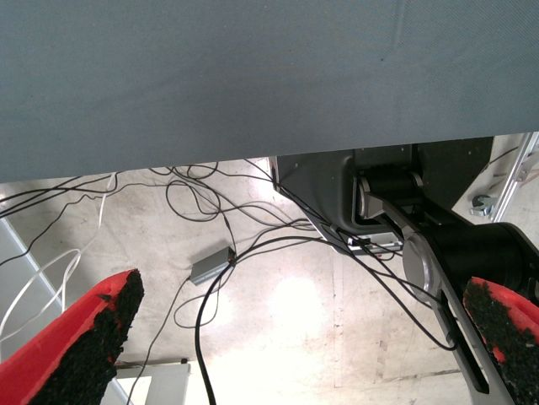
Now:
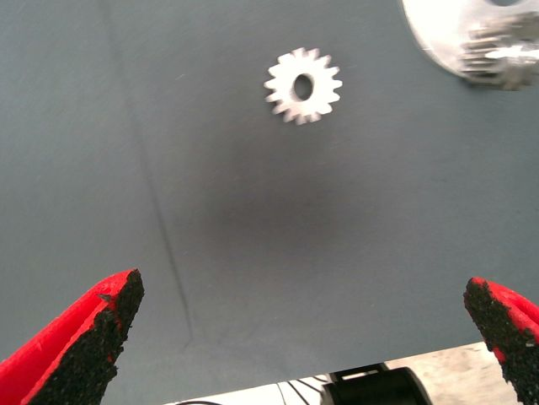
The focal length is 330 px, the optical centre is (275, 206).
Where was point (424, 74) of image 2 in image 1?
out of view
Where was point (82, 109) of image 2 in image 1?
out of view
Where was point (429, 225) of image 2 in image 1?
out of view
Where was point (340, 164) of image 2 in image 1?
out of view
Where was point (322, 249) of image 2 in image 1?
out of view
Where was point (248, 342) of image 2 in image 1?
[454, 65]
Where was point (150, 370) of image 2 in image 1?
[332, 93]
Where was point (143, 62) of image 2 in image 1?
out of view
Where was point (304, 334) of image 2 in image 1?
[521, 63]
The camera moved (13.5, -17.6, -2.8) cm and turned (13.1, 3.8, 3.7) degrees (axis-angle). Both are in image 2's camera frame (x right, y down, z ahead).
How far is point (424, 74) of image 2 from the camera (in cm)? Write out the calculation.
Match in image 1: out of view, so can't triangulate
Depth ≈ 23.2 cm
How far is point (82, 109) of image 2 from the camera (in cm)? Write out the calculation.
Match in image 1: out of view, so can't triangulate
Depth ≈ 21.0 cm
